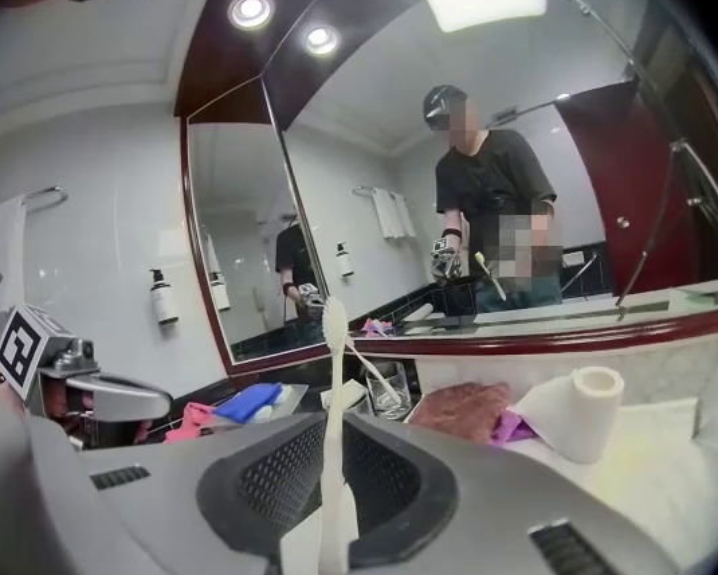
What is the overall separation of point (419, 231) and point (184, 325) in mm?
1780

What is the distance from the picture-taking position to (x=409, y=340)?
0.392 metres

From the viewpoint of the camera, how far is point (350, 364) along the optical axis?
52.9 cm

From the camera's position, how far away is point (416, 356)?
37.9 centimetres

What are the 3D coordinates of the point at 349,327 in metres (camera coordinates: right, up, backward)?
(-0.045, -0.197, -0.994)

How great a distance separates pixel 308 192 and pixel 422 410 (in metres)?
1.033

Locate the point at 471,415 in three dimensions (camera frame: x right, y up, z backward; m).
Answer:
(0.168, -0.179, -0.242)

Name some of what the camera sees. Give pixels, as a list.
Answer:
- white toothbrush (333, 499)

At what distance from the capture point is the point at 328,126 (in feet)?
3.958

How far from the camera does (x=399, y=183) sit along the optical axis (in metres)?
1.787

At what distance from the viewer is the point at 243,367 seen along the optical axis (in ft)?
1.804

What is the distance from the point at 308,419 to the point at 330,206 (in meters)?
1.122

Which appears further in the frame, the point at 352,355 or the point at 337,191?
the point at 337,191

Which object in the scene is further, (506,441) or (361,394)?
(361,394)

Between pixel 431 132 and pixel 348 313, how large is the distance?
1693 millimetres

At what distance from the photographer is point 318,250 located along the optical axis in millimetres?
949

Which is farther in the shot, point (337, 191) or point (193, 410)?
point (337, 191)

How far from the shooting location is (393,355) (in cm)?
41.5
